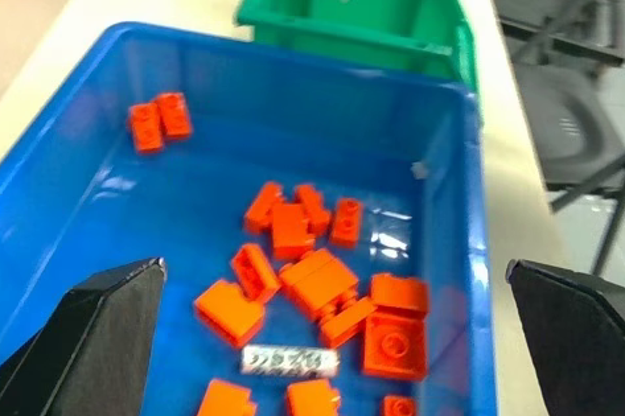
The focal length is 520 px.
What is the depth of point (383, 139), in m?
0.34
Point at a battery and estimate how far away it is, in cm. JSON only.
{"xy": [260, 359], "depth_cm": 23.8}
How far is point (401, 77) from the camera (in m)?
0.32
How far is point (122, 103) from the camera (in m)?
0.32
